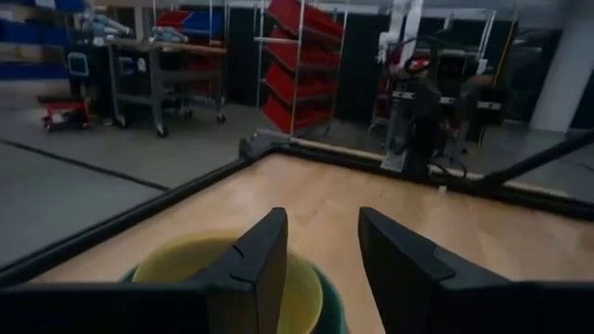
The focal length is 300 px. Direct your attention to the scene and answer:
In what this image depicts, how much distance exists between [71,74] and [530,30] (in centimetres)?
681.0

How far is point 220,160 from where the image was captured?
3.019 m

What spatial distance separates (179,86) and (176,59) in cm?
38.7

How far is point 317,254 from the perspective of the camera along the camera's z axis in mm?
408

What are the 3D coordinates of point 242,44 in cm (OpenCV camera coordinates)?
(-99.5, -222.3, 528.5)

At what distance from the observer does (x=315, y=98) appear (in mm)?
3745

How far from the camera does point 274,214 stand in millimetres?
96

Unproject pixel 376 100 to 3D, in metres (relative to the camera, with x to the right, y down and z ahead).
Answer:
(1.257, -1.129, 4.888)

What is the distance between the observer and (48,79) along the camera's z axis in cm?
528.9

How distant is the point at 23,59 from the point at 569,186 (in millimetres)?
7978

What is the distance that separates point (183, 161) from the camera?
2883mm

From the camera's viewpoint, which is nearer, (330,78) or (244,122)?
(330,78)

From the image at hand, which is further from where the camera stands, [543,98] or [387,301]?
[543,98]

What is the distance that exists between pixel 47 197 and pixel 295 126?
7.590ft

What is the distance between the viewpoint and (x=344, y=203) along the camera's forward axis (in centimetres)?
57.0

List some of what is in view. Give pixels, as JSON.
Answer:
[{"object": "yellow bowl", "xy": [200, 264]}]

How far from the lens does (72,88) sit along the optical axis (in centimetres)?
374.5

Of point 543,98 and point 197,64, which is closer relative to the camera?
point 197,64
